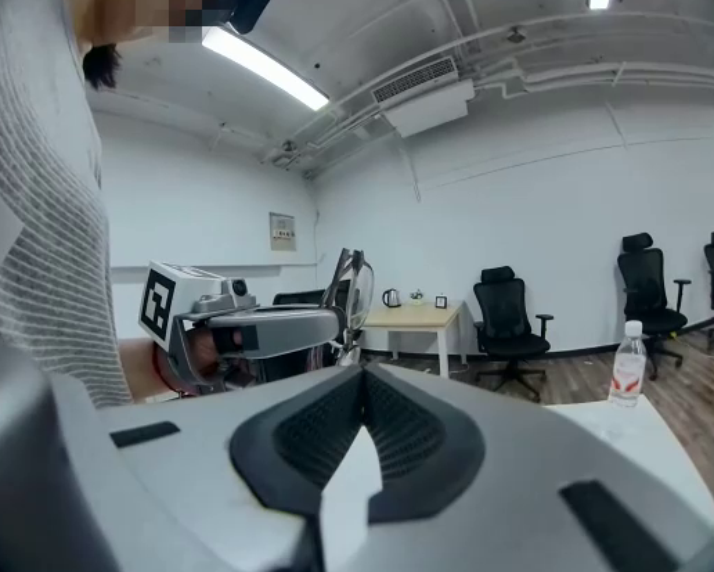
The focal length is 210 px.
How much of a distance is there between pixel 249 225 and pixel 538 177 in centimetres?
340.2

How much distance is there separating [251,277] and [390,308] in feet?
5.807

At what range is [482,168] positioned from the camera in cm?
190.5

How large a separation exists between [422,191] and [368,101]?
135.4cm

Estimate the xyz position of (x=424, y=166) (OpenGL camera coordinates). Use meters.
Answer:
(0.836, 1.464, -2.278)

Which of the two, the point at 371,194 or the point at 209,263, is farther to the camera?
the point at 371,194

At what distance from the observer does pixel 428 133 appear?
217.6cm

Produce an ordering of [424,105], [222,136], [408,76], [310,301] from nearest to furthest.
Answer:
[310,301] → [408,76] → [424,105] → [222,136]

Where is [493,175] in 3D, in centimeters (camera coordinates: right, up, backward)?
(149.5, 118.2, -185.1)

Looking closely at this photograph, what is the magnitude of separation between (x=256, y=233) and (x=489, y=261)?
2805mm

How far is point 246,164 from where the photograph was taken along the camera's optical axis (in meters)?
2.346

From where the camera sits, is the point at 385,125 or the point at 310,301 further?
the point at 385,125

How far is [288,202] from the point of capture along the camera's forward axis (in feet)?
9.590

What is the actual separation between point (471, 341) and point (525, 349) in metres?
0.915

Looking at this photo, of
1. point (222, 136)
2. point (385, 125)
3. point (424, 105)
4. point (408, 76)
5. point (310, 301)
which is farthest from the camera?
point (385, 125)

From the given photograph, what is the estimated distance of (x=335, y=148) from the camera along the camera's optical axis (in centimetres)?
291.1

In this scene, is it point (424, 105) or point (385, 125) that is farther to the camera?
point (385, 125)

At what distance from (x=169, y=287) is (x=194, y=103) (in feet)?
8.868

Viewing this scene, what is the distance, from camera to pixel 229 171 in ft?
7.095

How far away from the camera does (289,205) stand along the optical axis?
9.663ft

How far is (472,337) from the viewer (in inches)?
85.64

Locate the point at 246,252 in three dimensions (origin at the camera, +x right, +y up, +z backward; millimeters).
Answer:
(-1373, 396, -2416)

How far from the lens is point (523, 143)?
1592mm
